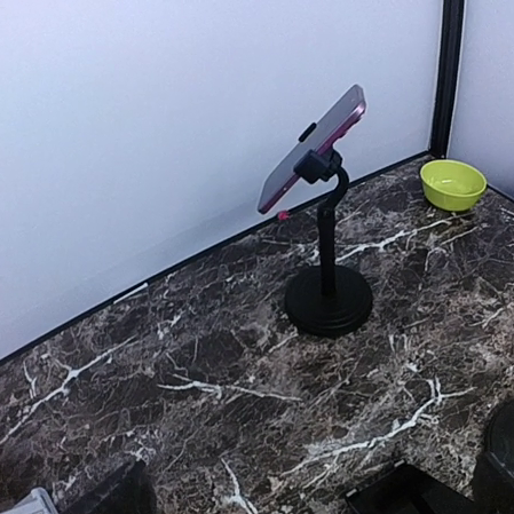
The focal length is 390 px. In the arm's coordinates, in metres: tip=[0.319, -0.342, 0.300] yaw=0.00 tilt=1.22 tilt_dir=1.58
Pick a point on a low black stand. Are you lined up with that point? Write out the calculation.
Low black stand: at (327, 297)
Where the gripper would land if it went straight down: below the picture
Offset right in the picture ≈ 0.011 m
Offset up in the picture ≈ 0.306 m
Picture right, in the arm's axes = (cos(yaw), sin(yaw)) = (cos(0.00), sin(0.00)) = (1.000, 0.000)
Picture up, in the arm's axes = (-sin(yaw), cos(yaw)) = (0.000, 1.000)
Move = offset right × picture right + offset up × picture up = 0.011 × (1.000, 0.000) + 0.306 × (0.000, 1.000) = (0.011, 0.306) m
Target = tip + move = (0.319, -0.342) + (0.011, 0.306) = (0.330, -0.036) m
Distance to move = √(0.011² + 0.306²) = 0.306 m
Lined up (within 0.02 m)? 0.306 ≥ 0.02, so no
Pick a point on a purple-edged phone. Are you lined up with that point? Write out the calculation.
Purple-edged phone: at (347, 109)
Where the gripper would land if it went straight down: below the picture
Offset right in the picture ≈ 0.031 m
Offset up in the picture ≈ 0.295 m
Picture right, in the arm's axes = (cos(yaw), sin(yaw)) = (cos(0.00), sin(0.00)) = (1.000, 0.000)
Picture up, in the arm's axes = (-sin(yaw), cos(yaw)) = (0.000, 1.000)
Move = offset right × picture right + offset up × picture up = 0.031 × (1.000, 0.000) + 0.295 × (0.000, 1.000) = (0.031, 0.295) m
Target = tip + move = (0.319, -0.342) + (0.031, 0.295) = (0.350, -0.047) m
Distance to move = √(0.031² + 0.295²) = 0.297 m
Lined up (within 0.02 m)? 0.297 ≥ 0.02, so no
